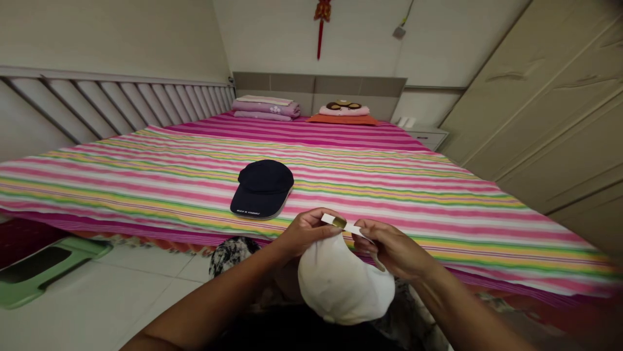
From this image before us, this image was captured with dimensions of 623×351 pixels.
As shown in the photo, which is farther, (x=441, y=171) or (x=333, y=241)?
(x=441, y=171)

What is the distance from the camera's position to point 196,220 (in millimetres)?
470

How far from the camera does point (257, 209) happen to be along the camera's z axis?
0.451 m

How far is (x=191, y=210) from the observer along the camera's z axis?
46.9cm

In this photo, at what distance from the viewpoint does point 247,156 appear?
78.5 cm

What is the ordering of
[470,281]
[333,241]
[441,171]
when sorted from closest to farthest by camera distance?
[333,241] → [470,281] → [441,171]

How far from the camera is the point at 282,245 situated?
0.749 ft

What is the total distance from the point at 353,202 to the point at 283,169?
27.4cm

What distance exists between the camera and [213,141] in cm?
98.0

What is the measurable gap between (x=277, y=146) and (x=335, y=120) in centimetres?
91.6

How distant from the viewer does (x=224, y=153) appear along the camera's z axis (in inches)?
31.45

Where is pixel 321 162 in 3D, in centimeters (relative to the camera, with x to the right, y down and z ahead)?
(8.2, -9.6, 76.2)

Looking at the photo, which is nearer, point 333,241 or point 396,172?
point 333,241

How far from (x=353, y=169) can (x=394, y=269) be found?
0.538m

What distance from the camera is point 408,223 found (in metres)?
0.451

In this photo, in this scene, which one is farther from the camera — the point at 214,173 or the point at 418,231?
the point at 214,173

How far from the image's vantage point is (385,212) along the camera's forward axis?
0.478 meters

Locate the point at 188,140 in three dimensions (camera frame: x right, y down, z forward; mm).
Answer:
(-743, -317, 981)

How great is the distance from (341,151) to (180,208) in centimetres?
81.7

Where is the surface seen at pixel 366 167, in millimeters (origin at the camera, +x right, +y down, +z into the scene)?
(290, -64, 719)

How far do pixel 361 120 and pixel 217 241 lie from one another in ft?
5.542

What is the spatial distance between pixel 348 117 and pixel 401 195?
1308 mm

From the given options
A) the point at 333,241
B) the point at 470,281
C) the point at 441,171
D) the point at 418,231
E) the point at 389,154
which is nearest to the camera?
the point at 333,241
